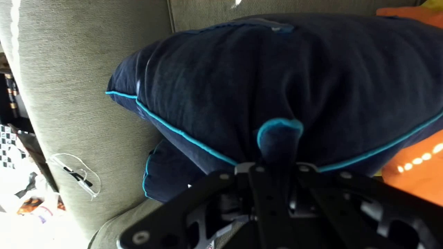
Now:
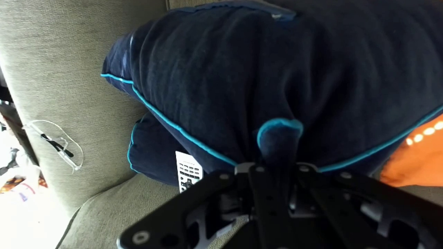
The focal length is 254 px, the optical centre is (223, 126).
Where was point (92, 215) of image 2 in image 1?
[110, 239]
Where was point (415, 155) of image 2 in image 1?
[406, 181]
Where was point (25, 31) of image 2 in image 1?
[49, 78]
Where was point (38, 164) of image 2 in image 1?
[58, 191]
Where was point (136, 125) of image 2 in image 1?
[150, 156]
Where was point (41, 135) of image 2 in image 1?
[63, 168]
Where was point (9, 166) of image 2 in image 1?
[27, 188]
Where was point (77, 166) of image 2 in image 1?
[95, 193]
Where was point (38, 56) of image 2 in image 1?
[61, 99]
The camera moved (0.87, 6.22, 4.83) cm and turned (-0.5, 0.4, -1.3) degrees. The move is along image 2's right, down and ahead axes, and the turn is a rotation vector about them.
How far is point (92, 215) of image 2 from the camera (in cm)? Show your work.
Match in image 1: (110, 239)
Lens distortion: small
Corrected for the turn = (110, 239) rotated by (0.5, -0.4, 1.3) degrees = (106, 234)
Parallax in y = 234 − 215 = 19 px
Pixels from centre = 234 − 126 = 108 px
Depth = (focal length × move down − pixels from centre × move ahead) / parallax = (254 × 6.22 − 108 × 4.83) / 19 = (1579.88 − 521.64) / 19 = 1058.24 / 19 = 55.7 cm
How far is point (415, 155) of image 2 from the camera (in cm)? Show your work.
Match in image 1: (406, 181)
Lens distortion: small
Corrected for the turn = (406, 181) rotated by (0.5, -0.4, 1.3) degrees = (402, 183)
Parallax in y = 183 − 155 = 28 px
Pixels from centre = 183 − 126 = 57 px
Depth = (focal length × move down − pixels from centre × move ahead) / parallax = (254 × 6.22 − 57 × 4.83) / 28 = (1579.88 − 275.31) / 28 = 1304.57 / 28 = 46.6 cm
